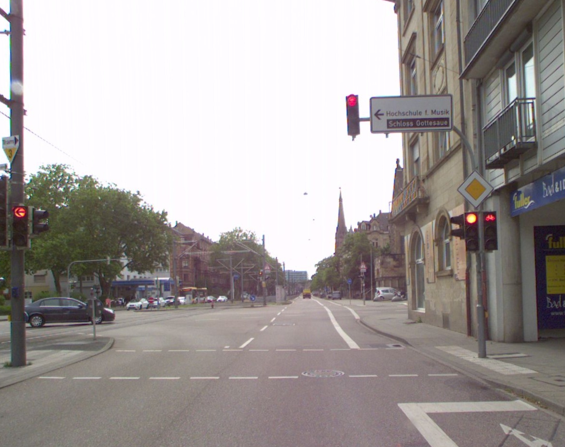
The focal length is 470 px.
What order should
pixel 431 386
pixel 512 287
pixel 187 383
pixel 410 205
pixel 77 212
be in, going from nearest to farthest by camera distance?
1. pixel 431 386
2. pixel 187 383
3. pixel 512 287
4. pixel 410 205
5. pixel 77 212

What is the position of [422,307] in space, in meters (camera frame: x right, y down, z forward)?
(5.97, 3.57, 19.56)

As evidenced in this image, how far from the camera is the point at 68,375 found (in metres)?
8.32

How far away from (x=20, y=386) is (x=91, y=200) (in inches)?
2535

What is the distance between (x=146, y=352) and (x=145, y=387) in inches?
186

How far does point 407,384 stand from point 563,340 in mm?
6612

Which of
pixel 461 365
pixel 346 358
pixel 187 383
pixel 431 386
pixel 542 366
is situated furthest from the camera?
pixel 346 358

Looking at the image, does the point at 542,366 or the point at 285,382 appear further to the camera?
the point at 542,366

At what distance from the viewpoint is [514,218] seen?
472 inches

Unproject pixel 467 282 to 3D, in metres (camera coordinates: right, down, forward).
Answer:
(5.28, 1.69, 13.16)

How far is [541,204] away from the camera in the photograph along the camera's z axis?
34.1 ft

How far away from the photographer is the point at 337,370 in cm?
857

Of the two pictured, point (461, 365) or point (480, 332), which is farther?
point (480, 332)

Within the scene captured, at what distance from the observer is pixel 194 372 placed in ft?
27.8

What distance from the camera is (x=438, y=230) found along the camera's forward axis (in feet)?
54.5

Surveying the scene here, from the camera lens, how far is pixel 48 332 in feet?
63.2

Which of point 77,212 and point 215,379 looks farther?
point 77,212

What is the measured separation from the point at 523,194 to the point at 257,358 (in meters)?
7.43

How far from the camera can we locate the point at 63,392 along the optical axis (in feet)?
22.5

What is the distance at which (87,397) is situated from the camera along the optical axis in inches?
257

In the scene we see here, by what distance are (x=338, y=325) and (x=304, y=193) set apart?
18.2m

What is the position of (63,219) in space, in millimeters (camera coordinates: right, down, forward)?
(-32101, -184, 70836)

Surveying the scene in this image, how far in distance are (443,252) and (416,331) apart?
123 inches
